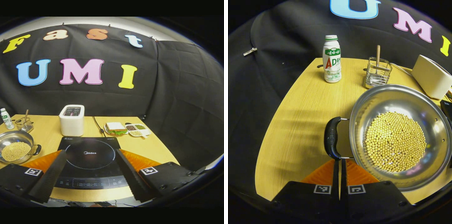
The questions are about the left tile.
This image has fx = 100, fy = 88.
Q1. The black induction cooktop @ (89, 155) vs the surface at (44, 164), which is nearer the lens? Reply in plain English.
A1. The surface at (44, 164) is closest.

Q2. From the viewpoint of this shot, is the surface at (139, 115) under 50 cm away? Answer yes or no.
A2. No

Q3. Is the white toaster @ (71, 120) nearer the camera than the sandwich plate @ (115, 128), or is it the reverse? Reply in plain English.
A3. It's the white toaster.

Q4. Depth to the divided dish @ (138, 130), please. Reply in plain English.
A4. Approximately 60.2 cm.

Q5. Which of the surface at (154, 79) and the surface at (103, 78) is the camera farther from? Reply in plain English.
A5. The farther one is the surface at (154, 79).

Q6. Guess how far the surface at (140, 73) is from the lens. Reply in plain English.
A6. Around 79.0 cm.

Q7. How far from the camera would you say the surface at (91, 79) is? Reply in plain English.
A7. Maybe 70.0 cm.

